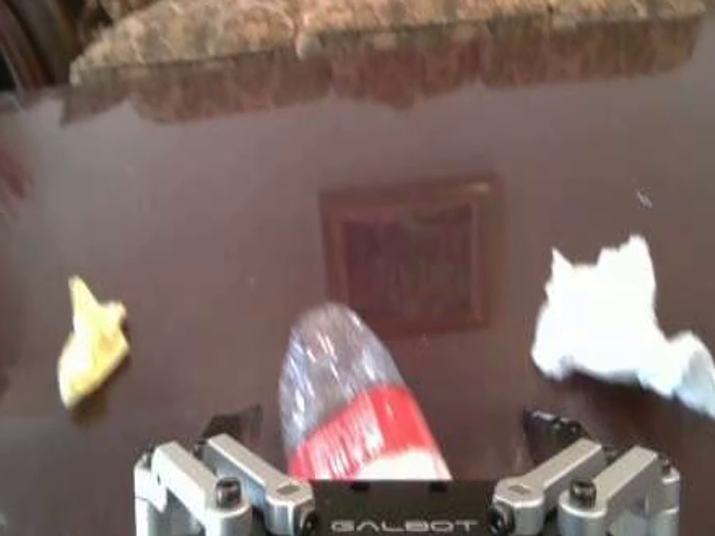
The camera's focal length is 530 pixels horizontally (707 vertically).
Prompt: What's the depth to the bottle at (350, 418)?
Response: Somewhere near 0.255 m.

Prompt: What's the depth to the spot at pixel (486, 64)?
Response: Somewhere near 0.739 m.

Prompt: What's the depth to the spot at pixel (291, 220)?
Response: Somewhere near 0.505 m.

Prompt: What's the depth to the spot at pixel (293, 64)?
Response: Somewhere near 0.812 m.

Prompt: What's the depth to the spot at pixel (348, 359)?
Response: Somewhere near 0.285 m.

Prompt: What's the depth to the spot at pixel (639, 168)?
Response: Somewhere near 0.514 m.

